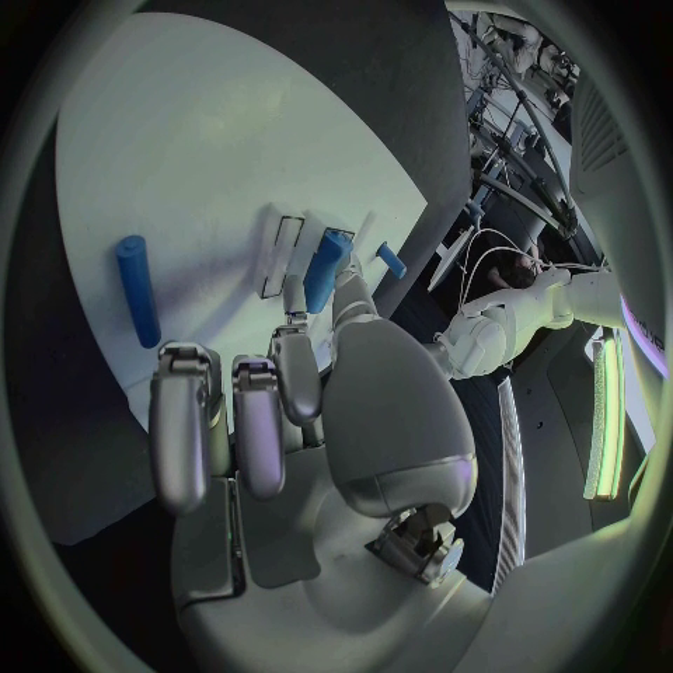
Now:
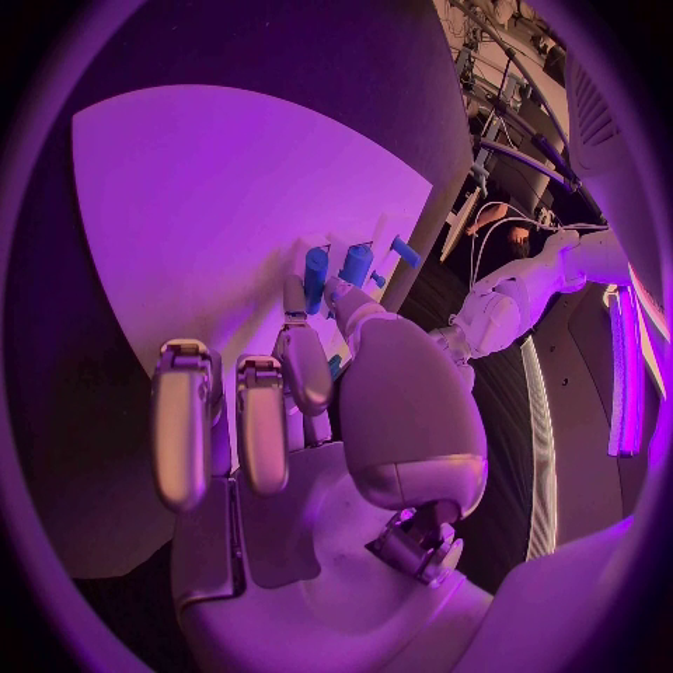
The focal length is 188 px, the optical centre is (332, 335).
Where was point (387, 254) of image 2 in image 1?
[372, 259]
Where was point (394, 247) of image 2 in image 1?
[381, 254]
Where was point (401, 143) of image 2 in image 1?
[399, 145]
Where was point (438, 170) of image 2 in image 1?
[434, 189]
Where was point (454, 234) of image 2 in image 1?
[444, 267]
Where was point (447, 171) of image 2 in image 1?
[444, 195]
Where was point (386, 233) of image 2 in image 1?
[373, 234]
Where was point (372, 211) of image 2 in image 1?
[361, 204]
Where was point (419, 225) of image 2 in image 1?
[410, 241]
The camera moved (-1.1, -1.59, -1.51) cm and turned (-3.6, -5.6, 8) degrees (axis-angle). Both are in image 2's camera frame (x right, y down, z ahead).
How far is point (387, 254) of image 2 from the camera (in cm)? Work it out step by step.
In image 1: (372, 259)
Lens distortion: too large to triangulate
Depth by eye ≈ 25.6 cm
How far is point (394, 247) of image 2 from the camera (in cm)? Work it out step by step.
In image 1: (381, 254)
Lens distortion: too large to triangulate
Depth by eye ≈ 24.5 cm
